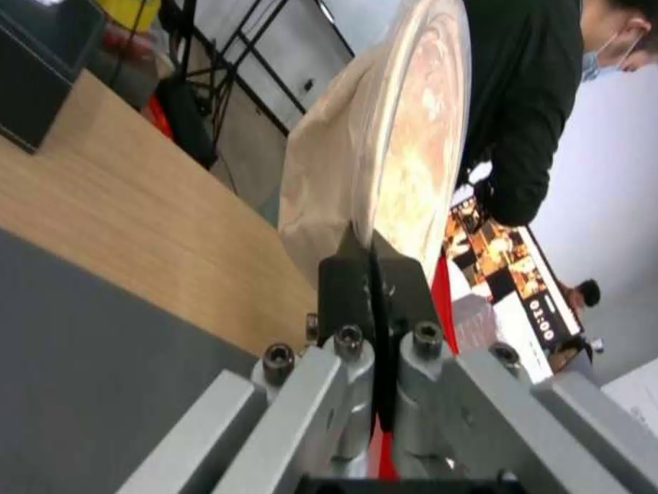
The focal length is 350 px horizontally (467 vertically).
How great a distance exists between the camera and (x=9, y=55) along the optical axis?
1.034 feet

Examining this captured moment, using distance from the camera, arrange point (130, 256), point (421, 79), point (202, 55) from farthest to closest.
point (202, 55) → point (130, 256) → point (421, 79)

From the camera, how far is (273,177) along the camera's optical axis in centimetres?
263.3

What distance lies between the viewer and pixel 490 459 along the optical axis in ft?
0.241

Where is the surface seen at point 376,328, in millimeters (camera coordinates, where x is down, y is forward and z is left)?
(20, 114, -16)

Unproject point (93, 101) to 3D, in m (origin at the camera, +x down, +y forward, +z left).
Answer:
(-0.147, 0.471, 0.317)

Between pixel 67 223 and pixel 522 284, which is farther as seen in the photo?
pixel 522 284

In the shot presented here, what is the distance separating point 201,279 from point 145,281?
0.280 ft

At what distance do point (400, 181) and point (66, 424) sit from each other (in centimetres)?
31.8

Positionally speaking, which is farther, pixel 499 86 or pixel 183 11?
pixel 183 11

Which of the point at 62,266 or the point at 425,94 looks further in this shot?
the point at 62,266

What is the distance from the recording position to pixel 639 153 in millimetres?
3326

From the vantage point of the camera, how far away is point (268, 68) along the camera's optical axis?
101.02 inches

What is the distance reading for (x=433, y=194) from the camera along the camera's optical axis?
0.753 feet

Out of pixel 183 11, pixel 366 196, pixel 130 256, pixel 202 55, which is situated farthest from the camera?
pixel 202 55

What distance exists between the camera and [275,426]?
0.228 ft

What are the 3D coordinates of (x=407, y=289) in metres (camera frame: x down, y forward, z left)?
(0.011, 0.114, -0.026)

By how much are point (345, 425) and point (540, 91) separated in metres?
0.936

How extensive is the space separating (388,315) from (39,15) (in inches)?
16.29

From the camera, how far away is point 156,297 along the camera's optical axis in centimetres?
42.4

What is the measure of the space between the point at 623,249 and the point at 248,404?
5.161 meters

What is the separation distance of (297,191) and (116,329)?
28.8 cm

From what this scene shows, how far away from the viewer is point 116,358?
356mm
